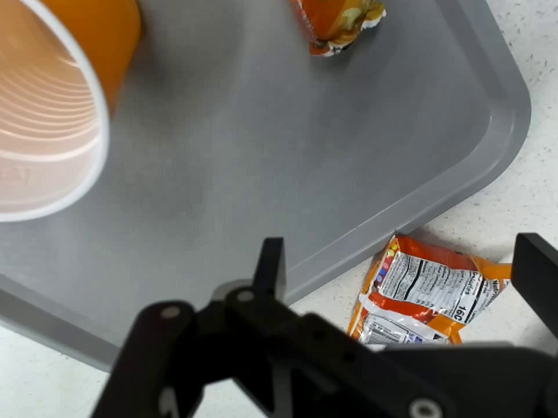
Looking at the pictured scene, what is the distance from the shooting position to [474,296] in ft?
1.020

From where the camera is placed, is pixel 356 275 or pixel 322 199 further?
pixel 356 275

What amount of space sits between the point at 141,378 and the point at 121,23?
16.3 centimetres

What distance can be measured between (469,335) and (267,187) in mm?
282

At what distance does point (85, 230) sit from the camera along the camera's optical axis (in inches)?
12.78

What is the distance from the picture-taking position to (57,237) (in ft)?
1.075

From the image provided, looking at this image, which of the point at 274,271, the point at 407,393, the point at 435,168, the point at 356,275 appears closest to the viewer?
the point at 407,393

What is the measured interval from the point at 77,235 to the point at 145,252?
48 mm

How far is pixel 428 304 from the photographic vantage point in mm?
326

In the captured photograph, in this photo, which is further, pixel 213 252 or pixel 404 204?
pixel 213 252

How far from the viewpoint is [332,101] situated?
26.5 cm

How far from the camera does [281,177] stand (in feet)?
0.982

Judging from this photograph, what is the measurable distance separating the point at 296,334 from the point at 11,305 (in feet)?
1.145

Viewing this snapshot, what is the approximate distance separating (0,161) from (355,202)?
215 mm

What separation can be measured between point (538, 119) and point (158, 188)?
0.267 meters

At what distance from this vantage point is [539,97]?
26.7cm

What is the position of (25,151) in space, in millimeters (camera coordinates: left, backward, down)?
(105, -188, -24)

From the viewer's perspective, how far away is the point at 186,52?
24.6 centimetres

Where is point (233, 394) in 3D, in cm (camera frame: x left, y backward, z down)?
(4.9, -47.6, 20.4)

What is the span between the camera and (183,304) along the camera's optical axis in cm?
11.2

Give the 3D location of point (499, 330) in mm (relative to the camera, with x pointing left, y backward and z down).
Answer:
(-228, -422, 126)

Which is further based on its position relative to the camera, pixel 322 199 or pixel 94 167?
pixel 322 199

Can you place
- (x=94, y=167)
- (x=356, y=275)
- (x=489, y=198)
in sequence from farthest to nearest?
(x=356, y=275)
(x=489, y=198)
(x=94, y=167)
